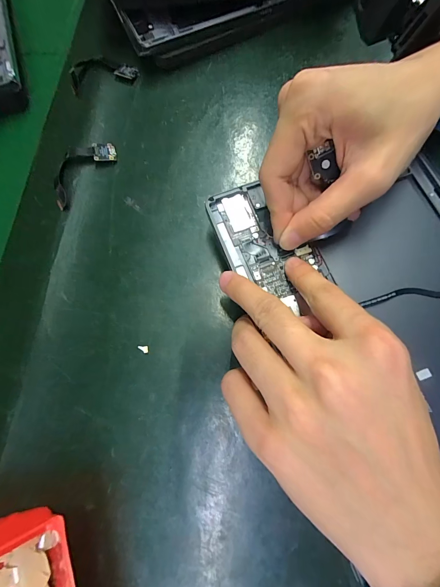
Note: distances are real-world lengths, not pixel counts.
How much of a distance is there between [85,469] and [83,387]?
2.07 inches

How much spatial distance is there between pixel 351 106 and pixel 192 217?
0.13 metres

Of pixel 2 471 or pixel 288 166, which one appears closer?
pixel 288 166

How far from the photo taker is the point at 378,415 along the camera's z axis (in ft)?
0.36

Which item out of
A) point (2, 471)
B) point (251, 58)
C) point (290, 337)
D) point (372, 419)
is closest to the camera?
point (372, 419)

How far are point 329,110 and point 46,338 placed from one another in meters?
0.24

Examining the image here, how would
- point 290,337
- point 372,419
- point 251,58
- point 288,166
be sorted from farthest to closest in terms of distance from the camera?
point 251,58, point 288,166, point 290,337, point 372,419

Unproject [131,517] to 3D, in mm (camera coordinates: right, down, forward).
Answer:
(-56, 143, 180)

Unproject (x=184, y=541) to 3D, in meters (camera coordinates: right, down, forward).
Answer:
(-0.022, 0.155, 0.176)

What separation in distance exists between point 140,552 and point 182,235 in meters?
0.22

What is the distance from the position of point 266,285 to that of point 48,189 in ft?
0.67

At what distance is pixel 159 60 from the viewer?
10.85 inches

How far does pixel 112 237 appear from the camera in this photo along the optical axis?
0.23m

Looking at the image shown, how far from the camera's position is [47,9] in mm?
317

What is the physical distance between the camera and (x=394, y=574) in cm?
11.0

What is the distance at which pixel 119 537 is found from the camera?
6.98 inches

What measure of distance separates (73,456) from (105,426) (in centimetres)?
2.8

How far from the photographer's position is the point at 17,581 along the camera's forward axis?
16.9 centimetres

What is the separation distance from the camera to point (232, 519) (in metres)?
0.18

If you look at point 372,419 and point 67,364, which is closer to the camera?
point 372,419

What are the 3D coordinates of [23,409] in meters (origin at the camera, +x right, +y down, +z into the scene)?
(-0.137, 0.081, 0.198)

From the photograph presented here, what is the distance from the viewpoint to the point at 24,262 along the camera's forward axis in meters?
0.23
